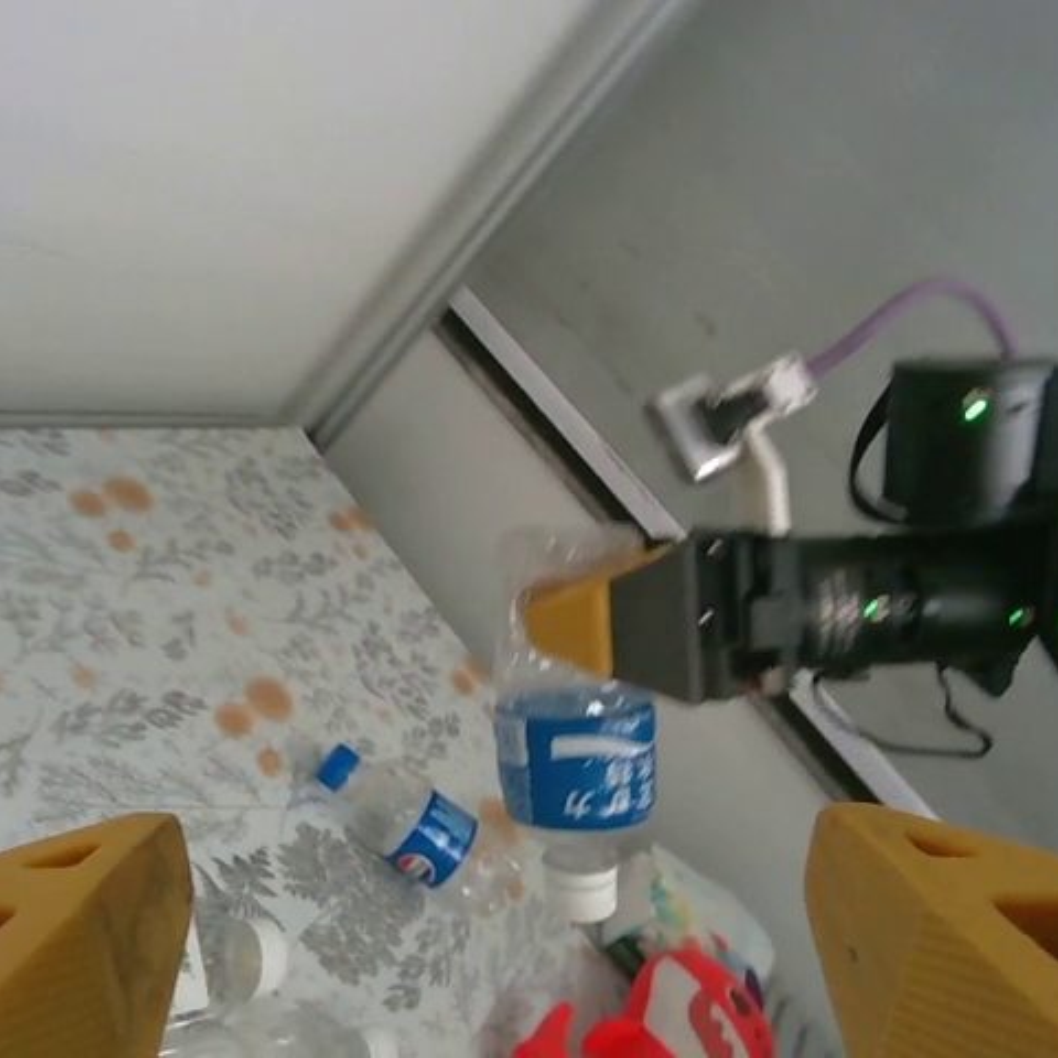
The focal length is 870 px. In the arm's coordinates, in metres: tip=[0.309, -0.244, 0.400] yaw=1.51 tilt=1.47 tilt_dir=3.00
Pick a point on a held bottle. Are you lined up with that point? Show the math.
Held bottle: at (574, 761)
Spot straight below the gripper: below the picture
Gap right in the picture ≈ 0.137 m
Gap up in the picture ≈ 0.176 m
Picture right, in the arm's axes = (cos(yaw), sin(yaw)) = (cos(1.51), sin(1.51)) = (0.061, 0.998)
Picture up, in the arm's axes = (-sin(yaw), cos(yaw)) = (-0.998, 0.061)
Move = gap right · picture right + gap up · picture up = 0.137 · (0.061, 0.998) + 0.176 · (-0.998, 0.061) = (-0.167, 0.147) m
Target = tip + move = (0.309, -0.244) + (-0.167, 0.147) = (0.142, -0.097) m
Distance to move = √((-0.167)² + 0.147²) = 0.222 m
Lined up (within 0.02 m)? 0.222 ≥ 0.02, so no
